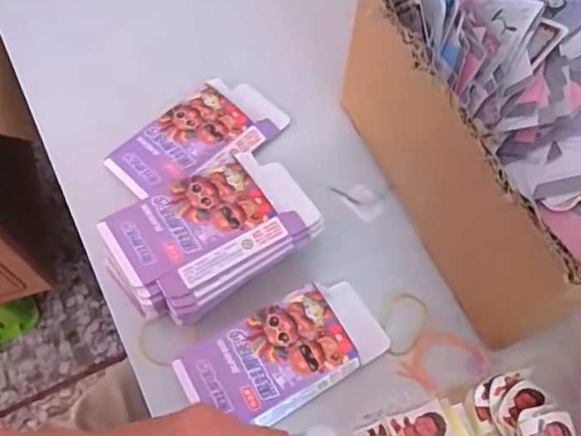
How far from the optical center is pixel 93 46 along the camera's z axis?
2.297ft

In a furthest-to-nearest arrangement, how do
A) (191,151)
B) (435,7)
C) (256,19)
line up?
(256,19) → (191,151) → (435,7)

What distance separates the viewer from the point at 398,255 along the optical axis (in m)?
0.479

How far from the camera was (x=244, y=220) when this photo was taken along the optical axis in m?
0.444

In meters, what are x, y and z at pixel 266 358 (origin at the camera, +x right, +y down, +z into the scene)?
(-0.017, 0.102, 0.420)

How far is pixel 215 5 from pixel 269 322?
15.49 inches

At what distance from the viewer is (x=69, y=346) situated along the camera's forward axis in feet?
3.641

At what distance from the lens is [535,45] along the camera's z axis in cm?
42.1

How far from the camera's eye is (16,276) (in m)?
0.895

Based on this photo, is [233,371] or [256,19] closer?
[233,371]

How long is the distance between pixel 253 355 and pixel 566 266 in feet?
0.720

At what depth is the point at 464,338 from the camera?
0.450 m

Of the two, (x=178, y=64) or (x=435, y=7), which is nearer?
(x=435, y=7)

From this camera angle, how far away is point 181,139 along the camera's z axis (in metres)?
0.517

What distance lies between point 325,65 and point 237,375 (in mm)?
422

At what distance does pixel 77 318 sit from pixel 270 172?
0.811 m

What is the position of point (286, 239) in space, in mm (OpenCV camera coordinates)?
(-3, 16, 444)

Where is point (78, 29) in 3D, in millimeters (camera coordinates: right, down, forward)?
(-252, -223, 699)

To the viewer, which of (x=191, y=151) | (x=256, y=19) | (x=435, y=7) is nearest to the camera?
(x=435, y=7)

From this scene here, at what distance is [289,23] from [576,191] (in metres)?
0.386

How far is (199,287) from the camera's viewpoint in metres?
0.417

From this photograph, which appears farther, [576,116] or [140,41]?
[140,41]

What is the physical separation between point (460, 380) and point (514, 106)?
0.205 meters
